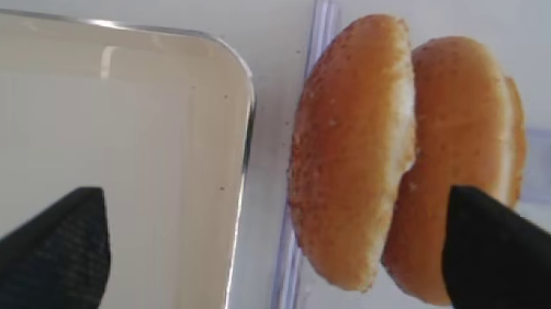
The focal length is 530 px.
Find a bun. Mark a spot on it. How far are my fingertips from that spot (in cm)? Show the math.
Where the fingertips would meet: pixel (275, 221), depth ~ 12.2 cm
Bun: pixel (353, 139), depth ~ 14.8 cm
Forward = object depth - fingertip depth = 14.8 - 12.2 = 2.6 cm
Right of the fingertips ~ 2.2 cm
Down from the fingertips ~ -1.8 cm
Straight-line distance = sqrt(forward**2 + right**2 + down**2) = sqrt(2.6**2 + 2.2**2 + (-1.8)**2) = 3.9 cm
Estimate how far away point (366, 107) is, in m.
0.149
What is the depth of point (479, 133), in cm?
15.9
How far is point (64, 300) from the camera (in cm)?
10.0
